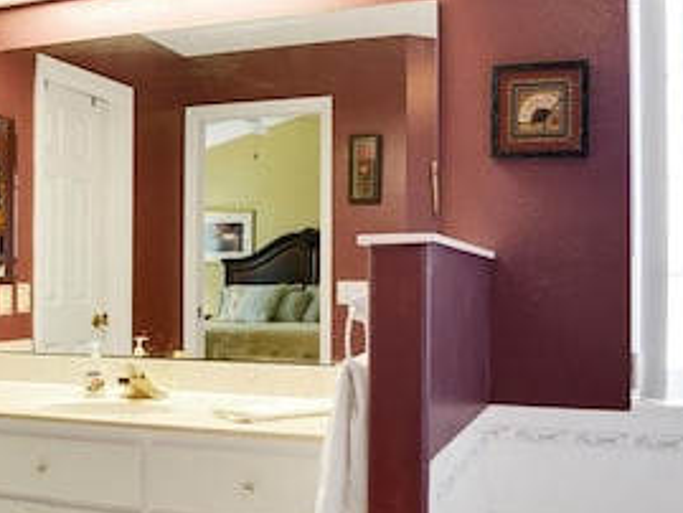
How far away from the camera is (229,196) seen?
2584mm

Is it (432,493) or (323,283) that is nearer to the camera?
(432,493)

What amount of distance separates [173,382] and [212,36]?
112cm

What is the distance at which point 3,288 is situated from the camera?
115 inches

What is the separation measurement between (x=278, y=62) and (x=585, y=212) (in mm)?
1038

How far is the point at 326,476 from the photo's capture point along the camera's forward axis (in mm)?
1644

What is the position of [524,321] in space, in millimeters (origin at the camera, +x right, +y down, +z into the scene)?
(519, 187, 2323)

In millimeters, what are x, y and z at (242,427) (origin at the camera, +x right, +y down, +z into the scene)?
(-244, 424, 1995)

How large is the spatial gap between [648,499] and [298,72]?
1614 mm

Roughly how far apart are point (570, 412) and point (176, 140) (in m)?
1.48

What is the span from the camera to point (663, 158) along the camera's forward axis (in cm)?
230

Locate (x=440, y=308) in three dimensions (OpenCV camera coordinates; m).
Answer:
(0.20, 0.11, 1.68)

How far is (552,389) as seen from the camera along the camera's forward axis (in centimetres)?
230

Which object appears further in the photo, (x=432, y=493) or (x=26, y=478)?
(x=26, y=478)

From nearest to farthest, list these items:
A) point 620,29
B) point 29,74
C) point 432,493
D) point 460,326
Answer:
point 432,493 → point 460,326 → point 620,29 → point 29,74

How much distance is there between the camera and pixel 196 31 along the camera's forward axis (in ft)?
8.77

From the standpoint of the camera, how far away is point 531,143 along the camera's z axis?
2.33m

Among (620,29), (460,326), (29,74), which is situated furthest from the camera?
(29,74)

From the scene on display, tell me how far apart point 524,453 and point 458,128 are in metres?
0.96

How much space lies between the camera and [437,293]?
5.42ft

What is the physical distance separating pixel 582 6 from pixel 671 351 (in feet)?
3.25

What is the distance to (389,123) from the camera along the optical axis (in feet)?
8.04

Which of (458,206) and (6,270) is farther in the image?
(6,270)
